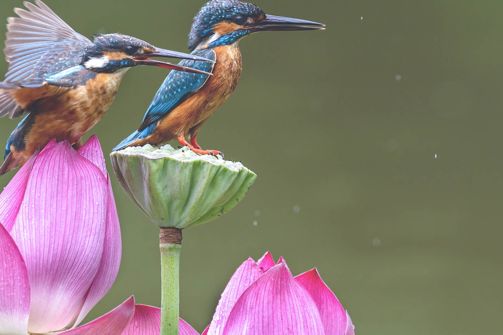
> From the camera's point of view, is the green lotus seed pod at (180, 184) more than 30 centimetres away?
Yes
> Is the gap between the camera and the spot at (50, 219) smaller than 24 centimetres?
No
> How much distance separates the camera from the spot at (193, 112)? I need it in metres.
Roughly 0.608 metres.
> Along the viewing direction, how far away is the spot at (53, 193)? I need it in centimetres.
Around 50.0 centimetres.
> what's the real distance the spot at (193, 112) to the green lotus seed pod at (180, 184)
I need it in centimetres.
~8.8 centimetres
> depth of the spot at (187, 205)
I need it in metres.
Close to 0.538 metres.
